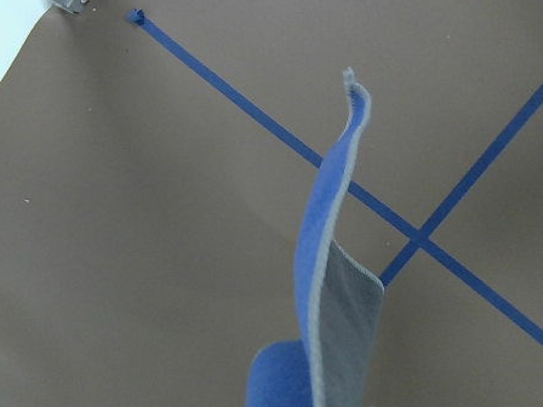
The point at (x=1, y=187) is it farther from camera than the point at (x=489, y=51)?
yes
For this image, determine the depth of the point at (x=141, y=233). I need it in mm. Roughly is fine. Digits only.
527
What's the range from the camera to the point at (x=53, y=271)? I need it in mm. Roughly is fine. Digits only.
546
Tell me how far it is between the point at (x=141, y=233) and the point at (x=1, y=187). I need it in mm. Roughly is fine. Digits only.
152
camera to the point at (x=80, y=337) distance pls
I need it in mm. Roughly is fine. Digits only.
544
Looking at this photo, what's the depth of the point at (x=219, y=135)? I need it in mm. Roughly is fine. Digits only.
507
